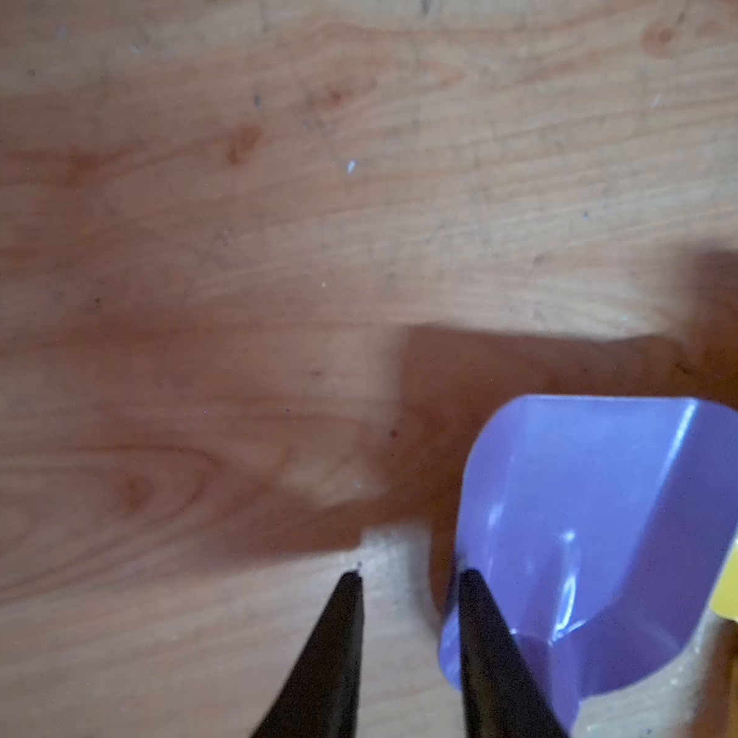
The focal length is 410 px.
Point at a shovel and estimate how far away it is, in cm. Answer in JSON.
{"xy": [611, 488], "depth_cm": 10.4}
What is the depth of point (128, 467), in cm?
9.7
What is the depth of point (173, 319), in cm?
9.2
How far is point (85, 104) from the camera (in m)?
0.083
